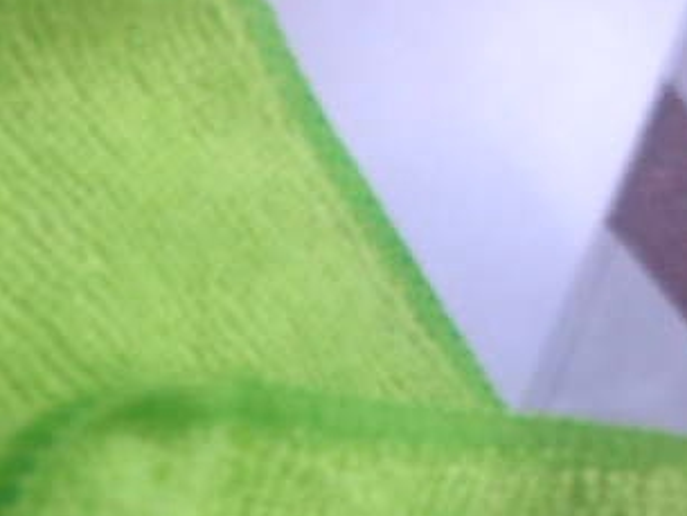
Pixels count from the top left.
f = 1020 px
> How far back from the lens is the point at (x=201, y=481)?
About 8.9 centimetres from the camera.
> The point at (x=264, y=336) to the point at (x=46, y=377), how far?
About 2.3 centimetres.
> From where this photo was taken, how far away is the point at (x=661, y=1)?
It's roughly 19.2 centimetres from the lens.
